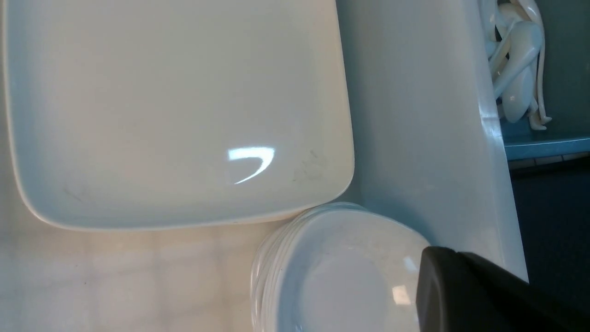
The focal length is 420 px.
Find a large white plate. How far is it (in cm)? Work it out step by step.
Location: (177, 99)
Edge pixels: (8, 114), (349, 114)
Apparent size = 349 - 8 = 341 px
Actual size ≈ 23.4 cm
Distance = focal length * actual size / apparent size = 420 * 23.4 / 341 = 28.8 cm
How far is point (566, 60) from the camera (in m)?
0.466
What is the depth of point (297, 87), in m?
0.341
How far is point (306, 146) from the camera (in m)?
0.328
